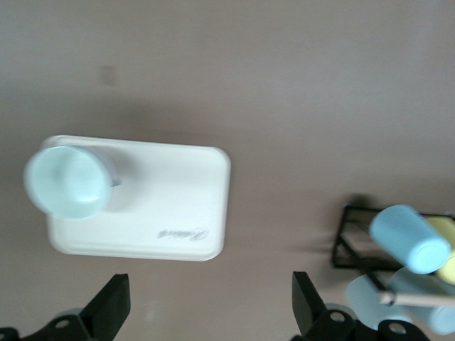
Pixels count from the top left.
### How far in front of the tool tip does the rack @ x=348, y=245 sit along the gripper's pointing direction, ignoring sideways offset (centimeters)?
Roughly 32.0 centimeters ahead of the tips.

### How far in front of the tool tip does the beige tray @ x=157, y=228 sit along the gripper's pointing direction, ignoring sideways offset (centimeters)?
Roughly 34.2 centimeters ahead of the tips.

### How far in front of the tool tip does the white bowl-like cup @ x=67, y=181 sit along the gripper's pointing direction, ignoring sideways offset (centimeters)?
Roughly 29.7 centimeters ahead of the tips.

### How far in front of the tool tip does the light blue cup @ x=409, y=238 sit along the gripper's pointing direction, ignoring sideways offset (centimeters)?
Roughly 20.5 centimeters ahead of the tips.

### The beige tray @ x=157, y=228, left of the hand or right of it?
Left.

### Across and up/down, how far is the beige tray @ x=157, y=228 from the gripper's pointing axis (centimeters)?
You'd move 12.5 centimeters left and 7.0 centimeters down.

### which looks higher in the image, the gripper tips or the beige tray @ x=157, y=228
In the image, the beige tray @ x=157, y=228 appears higher than the gripper tips.

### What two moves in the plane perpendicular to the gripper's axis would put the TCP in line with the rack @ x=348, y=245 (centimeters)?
Move 22.3 centimeters right and 9.5 centimeters down.

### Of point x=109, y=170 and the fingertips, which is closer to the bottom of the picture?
The fingertips are nearer the bottom of the picture than point x=109, y=170.

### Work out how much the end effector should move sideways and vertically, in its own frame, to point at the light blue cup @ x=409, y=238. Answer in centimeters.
You'd move 25.4 centimeters right and 4.4 centimeters down.

